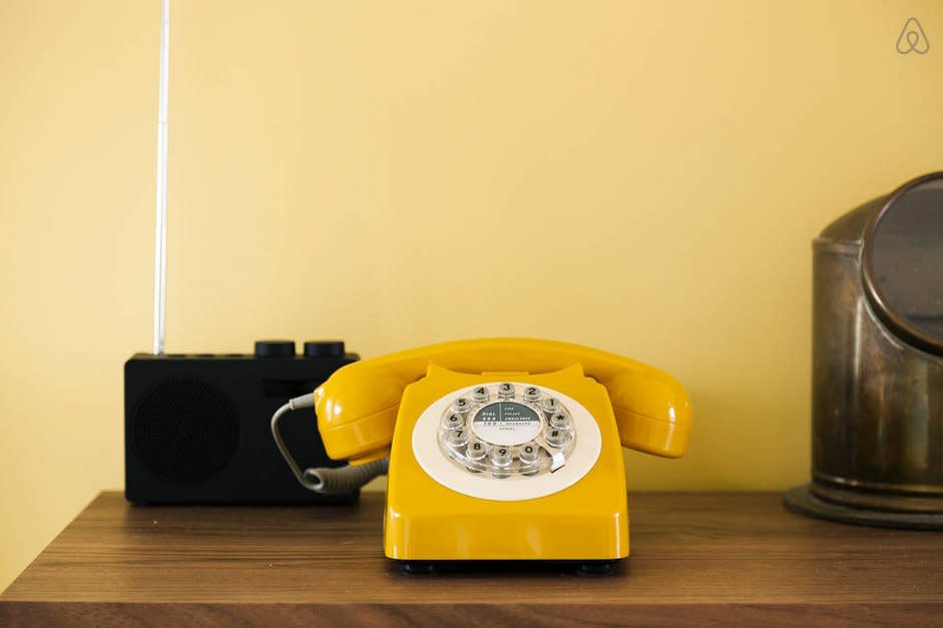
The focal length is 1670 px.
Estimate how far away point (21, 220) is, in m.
1.211
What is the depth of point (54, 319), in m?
1.215
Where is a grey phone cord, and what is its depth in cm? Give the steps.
Location: (325, 473)
Edges: (272, 419), (359, 487)
Size in the image = √((359 − 272)² + (487 − 419)²) = 110 px
True size ≈ 7.4 cm
Distance from the camera = focal length × true size ÷ size in the image = 1670 × 7.4 ÷ 110 = 112.3 cm
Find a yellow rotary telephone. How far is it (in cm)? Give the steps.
Location: (499, 447)
Edges: (277, 438), (682, 450)
Size in the image = √((682 − 277)² + (450 − 438)²) = 405 px
True size ≈ 24.4 cm
Distance from the camera = focal length × true size ÷ size in the image = 1670 × 24.4 ÷ 405 = 100.6 cm
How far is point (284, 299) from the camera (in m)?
1.219
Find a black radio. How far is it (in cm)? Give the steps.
Location: (222, 425)
Edges: (124, 447), (357, 359)
Size in the image = √((357 − 124)² + (447 − 359)²) = 249 px
True size ≈ 16.7 cm
Distance from the camera = focal length × true size ÷ size in the image = 1670 × 16.7 ÷ 249 = 112.0 cm
